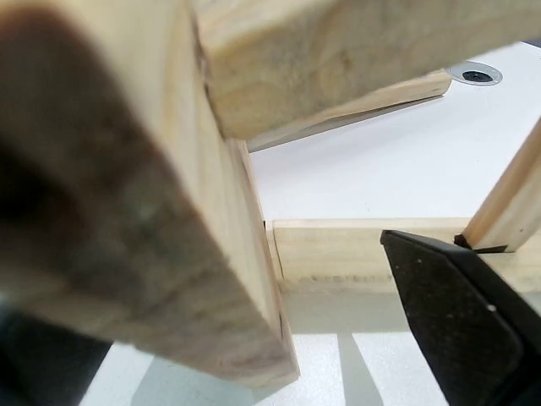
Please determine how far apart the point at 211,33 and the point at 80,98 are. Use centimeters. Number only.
2.9

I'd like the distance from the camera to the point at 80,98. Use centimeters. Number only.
3.0

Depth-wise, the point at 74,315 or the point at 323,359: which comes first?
point at 74,315

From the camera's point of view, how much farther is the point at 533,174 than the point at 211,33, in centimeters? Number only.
5.3

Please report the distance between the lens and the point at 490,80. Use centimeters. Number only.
30.1

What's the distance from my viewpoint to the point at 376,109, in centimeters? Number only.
27.9

